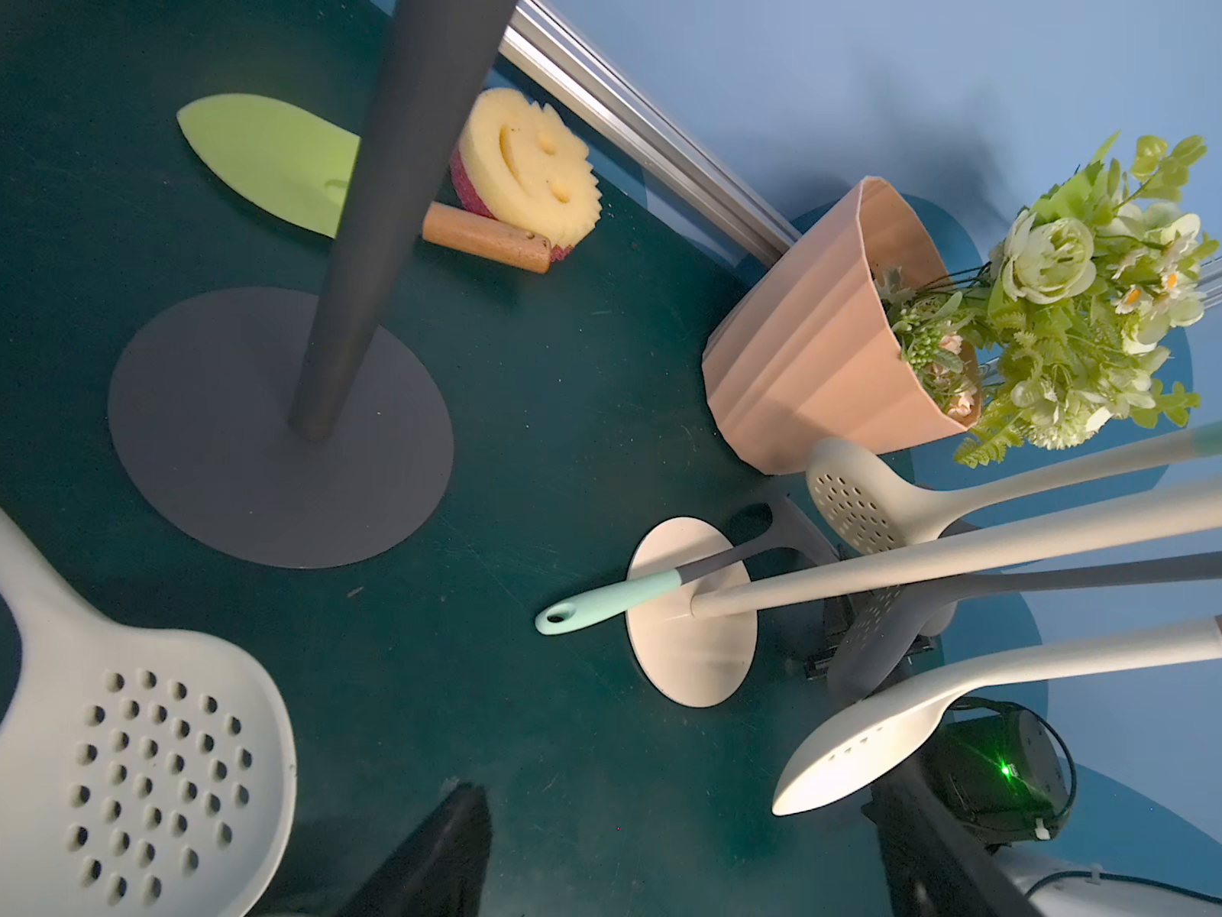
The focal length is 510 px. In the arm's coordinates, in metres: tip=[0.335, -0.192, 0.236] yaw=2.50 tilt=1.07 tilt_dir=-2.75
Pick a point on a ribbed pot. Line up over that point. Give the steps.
Ribbed pot: at (819, 335)
Where the gripper would land: (371, 749)
Offset right in the picture: about 0.200 m
Offset up in the picture: about 0.248 m
Picture right, in the arm's axes = (cos(yaw), sin(yaw)) = (cos(2.50), sin(2.50)) = (-0.801, 0.598)
Picture up, in the arm's axes = (-sin(yaw), cos(yaw)) = (-0.598, -0.801)
Move = offset right * picture right + offset up * picture up = 0.200 * (-0.801, 0.598) + 0.248 * (-0.598, -0.801) = (-0.309, -0.079) m
New position = tip + move = (0.335, -0.192) + (-0.309, -0.079) = (0.026, -0.271) m
Length of the move = sqrt((-0.309)^2 + (-0.079)^2) = 0.319 m
Lined up before the move (within 0.02 m)? 0.319 >= 0.02, so no
